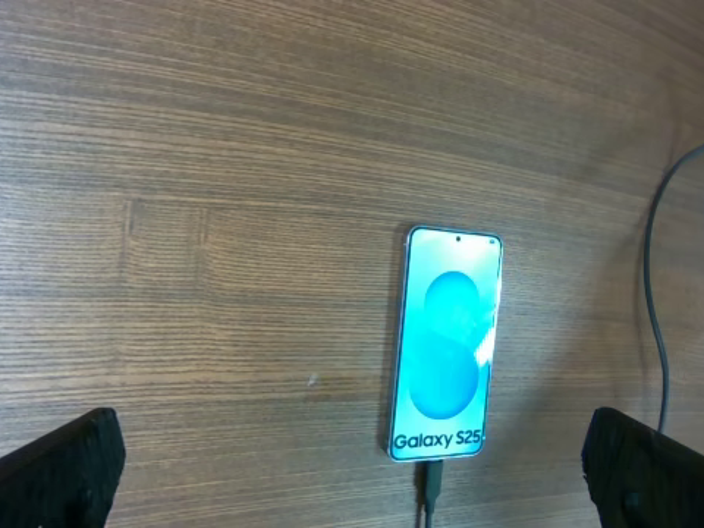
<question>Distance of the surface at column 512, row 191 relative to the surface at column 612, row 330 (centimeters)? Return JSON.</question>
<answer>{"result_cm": 14.5}</answer>
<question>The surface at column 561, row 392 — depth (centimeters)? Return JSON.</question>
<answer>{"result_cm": 35.1}</answer>
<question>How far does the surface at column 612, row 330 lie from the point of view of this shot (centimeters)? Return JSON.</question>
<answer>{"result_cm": 36.9}</answer>
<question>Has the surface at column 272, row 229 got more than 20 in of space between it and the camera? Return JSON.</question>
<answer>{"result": false}</answer>
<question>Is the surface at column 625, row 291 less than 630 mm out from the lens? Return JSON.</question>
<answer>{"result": true}</answer>
